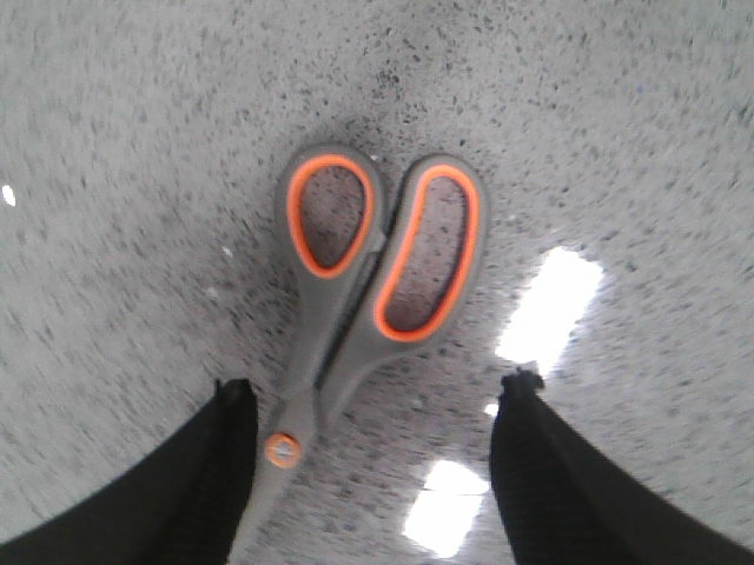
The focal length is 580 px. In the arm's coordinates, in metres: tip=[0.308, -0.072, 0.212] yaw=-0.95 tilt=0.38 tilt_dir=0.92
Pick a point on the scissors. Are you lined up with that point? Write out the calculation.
Scissors: at (366, 277)
Spot straight below the gripper: (399, 354)
Gap right in the picture ≈ -0.013 m
Gap up in the picture ≈ 0.027 m
Picture right, in the arm's axes = (cos(yaw), sin(yaw)) = (cos(-0.95), sin(-0.95)) = (0.582, -0.813)
Picture up, in the arm's axes = (-sin(yaw), cos(yaw)) = (0.813, 0.582)
Move = gap right · picture right + gap up · picture up = -0.013 · (0.582, -0.813) + 0.027 · (0.813, 0.582) = (0.014, 0.026) m
Target = tip + move = (0.308, -0.072) + (0.014, 0.026) = (0.322, -0.046) m
Distance to move = √(0.014² + 0.026²) = 0.030 m
Lined up (within 0.02 m)? 0.030 ≥ 0.02, so no
